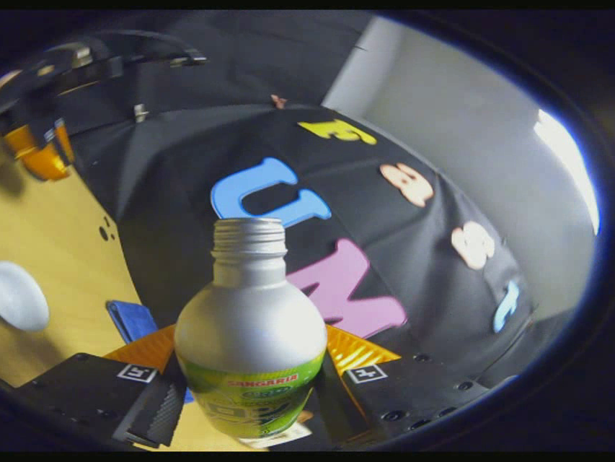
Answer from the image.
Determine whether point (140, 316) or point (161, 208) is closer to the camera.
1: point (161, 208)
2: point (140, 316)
2: point (140, 316)

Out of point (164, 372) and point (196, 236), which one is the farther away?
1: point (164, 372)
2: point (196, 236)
2: point (196, 236)

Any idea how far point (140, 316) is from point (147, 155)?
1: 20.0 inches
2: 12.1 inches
1: 20.0 inches

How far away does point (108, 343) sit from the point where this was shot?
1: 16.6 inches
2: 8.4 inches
2: 8.4 inches

